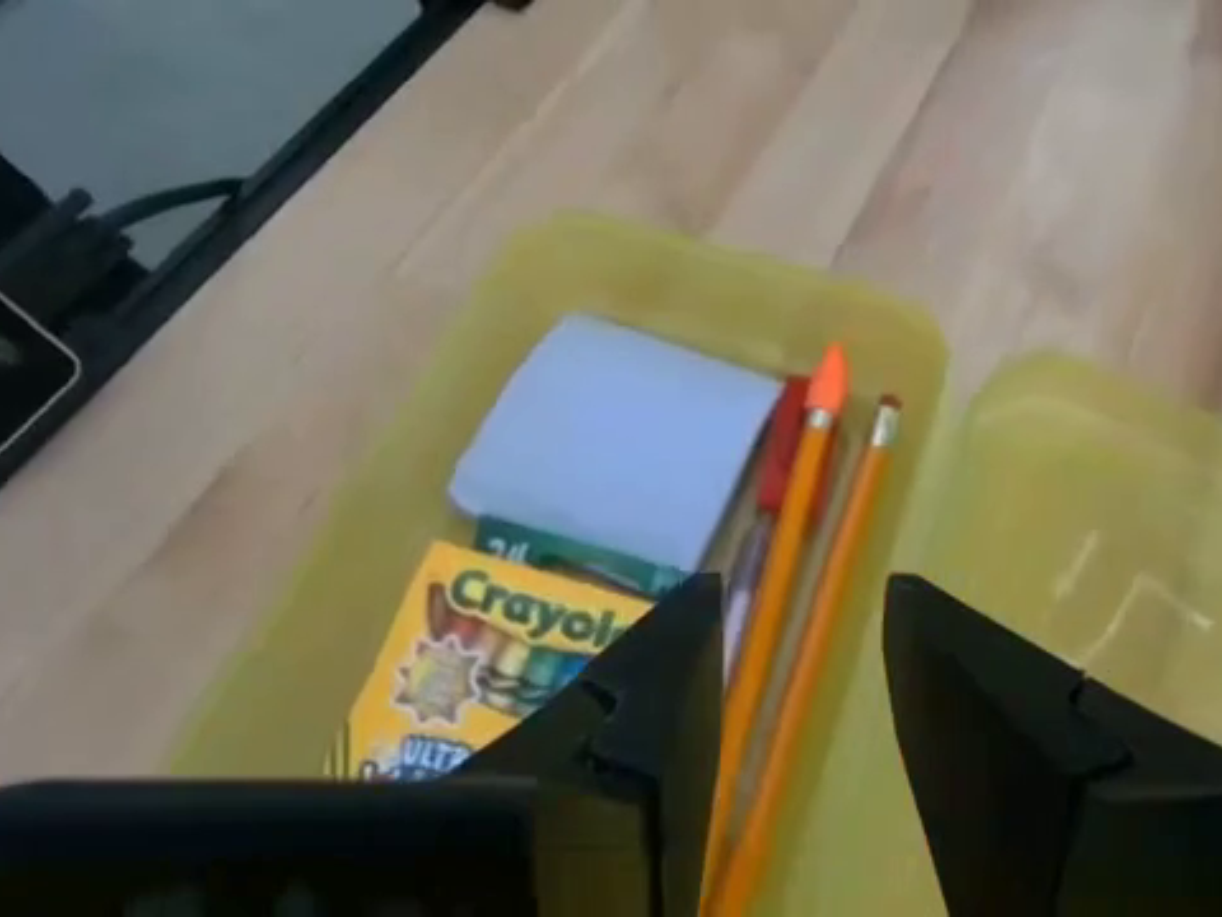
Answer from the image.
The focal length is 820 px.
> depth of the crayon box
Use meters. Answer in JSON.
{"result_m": 0.198}
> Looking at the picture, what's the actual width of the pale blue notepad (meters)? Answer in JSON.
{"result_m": 0.077}
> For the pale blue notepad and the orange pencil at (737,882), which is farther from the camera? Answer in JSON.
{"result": "pale blue notepad"}
